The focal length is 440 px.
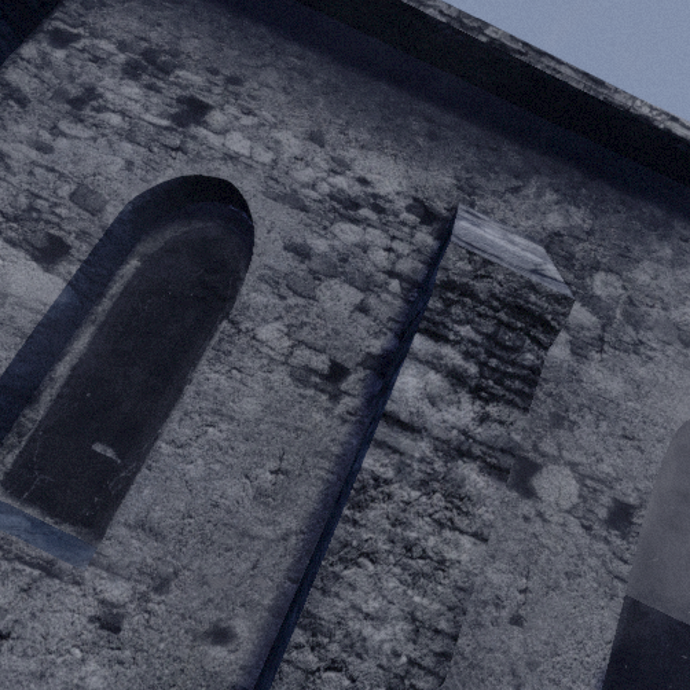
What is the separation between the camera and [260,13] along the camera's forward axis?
12.6 ft

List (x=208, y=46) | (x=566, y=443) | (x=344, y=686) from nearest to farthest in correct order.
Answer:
1. (x=344, y=686)
2. (x=566, y=443)
3. (x=208, y=46)

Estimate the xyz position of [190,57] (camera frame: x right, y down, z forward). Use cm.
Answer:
(-124, -234, 369)

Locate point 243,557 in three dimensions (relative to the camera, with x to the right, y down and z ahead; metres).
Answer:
(-0.61, 1.31, 2.77)

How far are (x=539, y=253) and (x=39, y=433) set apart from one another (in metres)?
3.68

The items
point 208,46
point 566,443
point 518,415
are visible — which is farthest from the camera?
point 208,46

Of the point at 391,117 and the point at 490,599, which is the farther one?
the point at 391,117

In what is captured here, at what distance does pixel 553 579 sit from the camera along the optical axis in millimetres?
2795

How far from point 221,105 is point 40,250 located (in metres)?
1.73

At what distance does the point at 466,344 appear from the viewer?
2076mm

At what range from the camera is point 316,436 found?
2971 millimetres

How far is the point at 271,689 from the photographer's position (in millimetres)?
1647

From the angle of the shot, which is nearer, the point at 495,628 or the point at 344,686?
the point at 344,686

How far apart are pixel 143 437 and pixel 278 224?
1.84 m

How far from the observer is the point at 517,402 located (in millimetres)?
2008

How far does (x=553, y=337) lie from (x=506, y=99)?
106 inches

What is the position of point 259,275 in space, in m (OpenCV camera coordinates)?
(-0.61, -0.50, 3.24)

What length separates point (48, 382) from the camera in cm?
338

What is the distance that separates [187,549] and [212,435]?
0.69 meters

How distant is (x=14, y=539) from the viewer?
2.76 metres

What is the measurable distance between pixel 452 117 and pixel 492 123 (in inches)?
13.8

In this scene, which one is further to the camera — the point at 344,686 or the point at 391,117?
the point at 391,117

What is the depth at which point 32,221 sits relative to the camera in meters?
3.27
